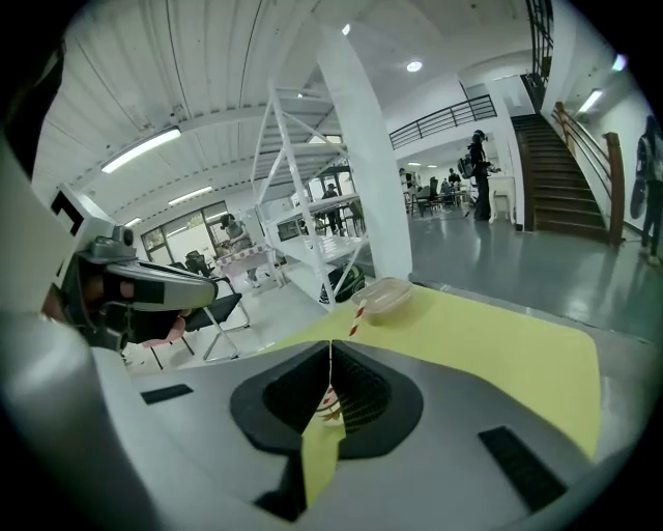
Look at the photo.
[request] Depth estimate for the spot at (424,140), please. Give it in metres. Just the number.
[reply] 4.328
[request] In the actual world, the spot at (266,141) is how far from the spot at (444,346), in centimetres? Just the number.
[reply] 199.1
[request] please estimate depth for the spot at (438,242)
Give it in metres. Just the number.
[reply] 1.805
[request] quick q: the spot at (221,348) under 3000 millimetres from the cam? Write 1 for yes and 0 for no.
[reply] 1
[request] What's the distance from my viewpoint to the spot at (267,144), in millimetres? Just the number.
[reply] 1378
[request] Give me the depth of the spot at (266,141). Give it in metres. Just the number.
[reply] 1.310
